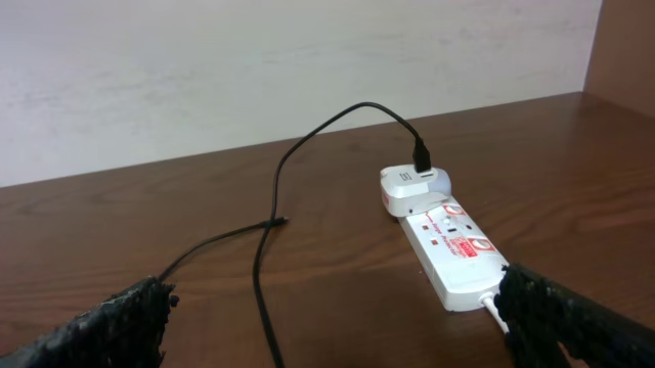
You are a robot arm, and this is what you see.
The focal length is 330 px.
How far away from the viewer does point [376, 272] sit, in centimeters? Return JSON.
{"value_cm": 31.7}

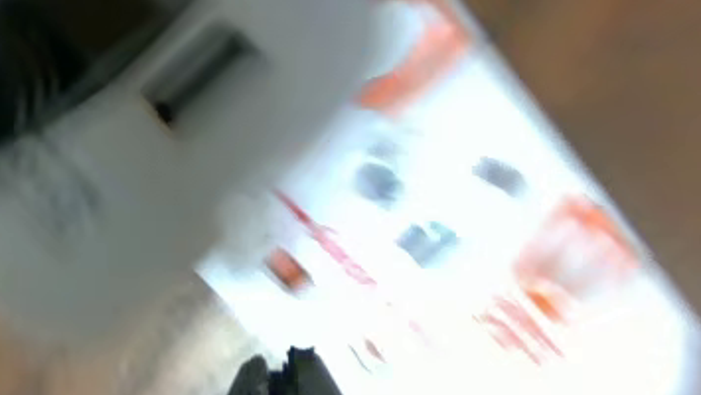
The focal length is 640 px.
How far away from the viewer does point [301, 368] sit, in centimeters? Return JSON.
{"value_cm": 8.7}

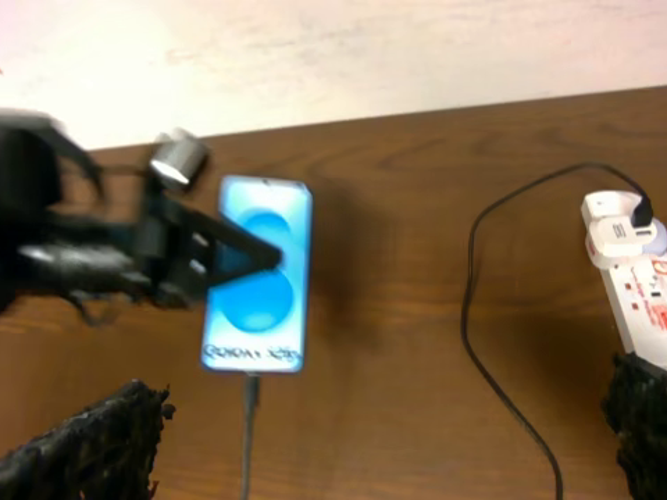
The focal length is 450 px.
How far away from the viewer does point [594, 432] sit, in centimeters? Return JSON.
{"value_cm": 37.8}

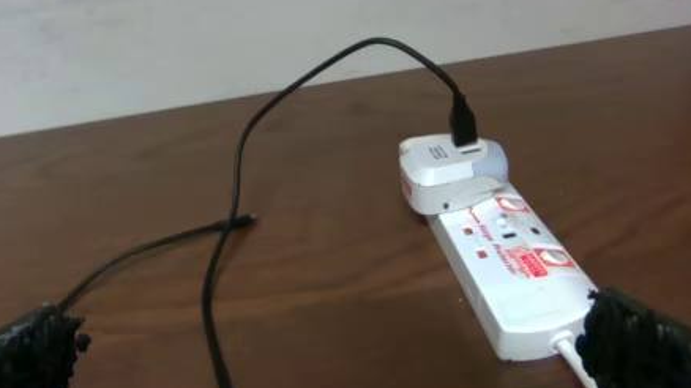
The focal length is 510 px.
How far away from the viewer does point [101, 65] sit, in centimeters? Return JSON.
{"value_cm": 54.6}

